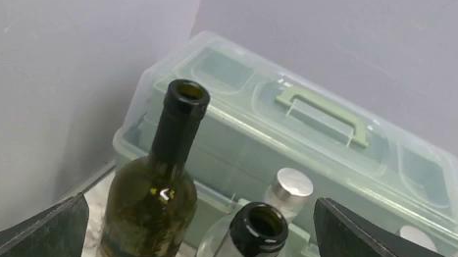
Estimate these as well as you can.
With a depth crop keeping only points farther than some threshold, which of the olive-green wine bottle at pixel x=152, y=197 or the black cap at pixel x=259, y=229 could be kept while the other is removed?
the olive-green wine bottle
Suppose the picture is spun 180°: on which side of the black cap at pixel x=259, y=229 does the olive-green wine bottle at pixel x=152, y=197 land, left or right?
right
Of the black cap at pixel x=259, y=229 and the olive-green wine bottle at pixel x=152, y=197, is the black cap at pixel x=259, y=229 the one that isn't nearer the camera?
no
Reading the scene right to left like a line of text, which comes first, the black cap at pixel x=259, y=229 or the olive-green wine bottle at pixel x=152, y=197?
the black cap
